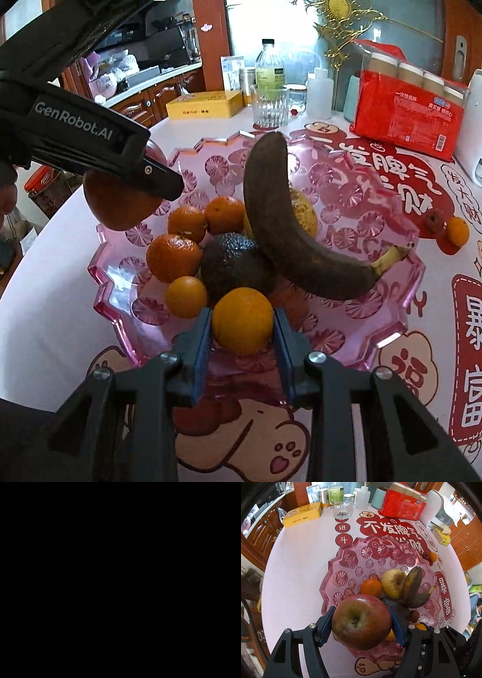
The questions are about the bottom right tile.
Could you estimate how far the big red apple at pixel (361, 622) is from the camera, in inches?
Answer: 3.0 in
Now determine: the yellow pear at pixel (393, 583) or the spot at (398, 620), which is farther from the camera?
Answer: the yellow pear at pixel (393, 583)
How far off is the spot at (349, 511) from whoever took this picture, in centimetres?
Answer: 29.2 cm
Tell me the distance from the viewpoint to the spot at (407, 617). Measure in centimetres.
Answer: 16.9 cm
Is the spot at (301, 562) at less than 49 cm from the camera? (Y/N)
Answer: Y
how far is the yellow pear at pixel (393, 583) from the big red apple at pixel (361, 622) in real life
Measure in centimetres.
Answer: 12.5 cm
